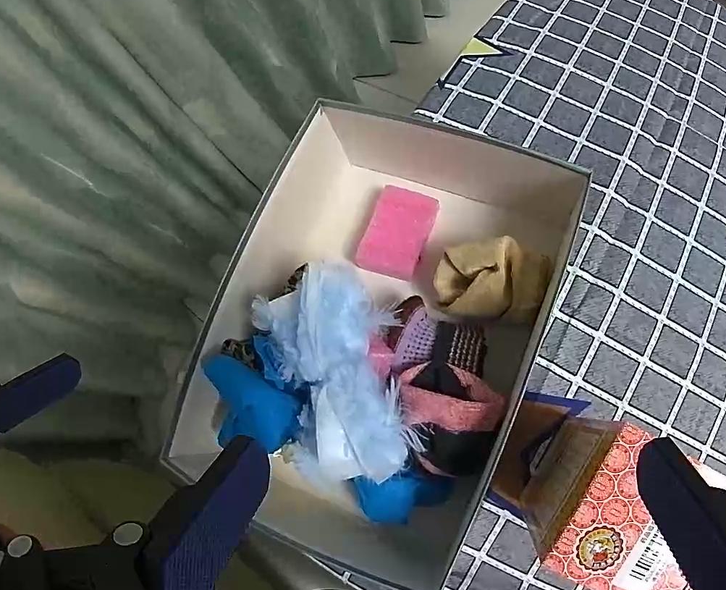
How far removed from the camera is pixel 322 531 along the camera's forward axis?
27.1 cm

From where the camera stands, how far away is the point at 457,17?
44.01 inches

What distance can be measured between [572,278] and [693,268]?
113mm

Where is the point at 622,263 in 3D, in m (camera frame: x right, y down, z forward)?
(0.207, -0.027, 0.316)

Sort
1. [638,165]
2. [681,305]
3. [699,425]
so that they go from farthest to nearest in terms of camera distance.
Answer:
[638,165] > [681,305] > [699,425]

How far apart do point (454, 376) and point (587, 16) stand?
42.2 centimetres

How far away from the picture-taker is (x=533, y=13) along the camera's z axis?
39.7 centimetres

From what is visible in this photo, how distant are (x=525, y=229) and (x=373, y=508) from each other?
245 mm

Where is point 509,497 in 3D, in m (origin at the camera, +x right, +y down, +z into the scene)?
(0.105, 0.154, 0.299)

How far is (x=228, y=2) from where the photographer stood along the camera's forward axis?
61.0 centimetres

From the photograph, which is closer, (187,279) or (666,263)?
(666,263)

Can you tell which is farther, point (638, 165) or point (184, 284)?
point (184, 284)

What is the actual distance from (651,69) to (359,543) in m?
0.51

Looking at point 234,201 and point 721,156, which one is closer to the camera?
point 721,156

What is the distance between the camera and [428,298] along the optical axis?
1.153 ft

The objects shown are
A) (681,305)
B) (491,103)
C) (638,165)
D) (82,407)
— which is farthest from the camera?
(82,407)

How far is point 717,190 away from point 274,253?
392 mm

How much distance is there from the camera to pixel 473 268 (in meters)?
0.29

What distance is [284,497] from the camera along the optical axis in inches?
12.02

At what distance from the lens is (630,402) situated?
29.2 centimetres

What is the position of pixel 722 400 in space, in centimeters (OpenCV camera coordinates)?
(28.5, 8.6, 26.6)

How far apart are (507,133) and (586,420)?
0.855 ft

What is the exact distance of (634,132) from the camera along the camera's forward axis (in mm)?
337
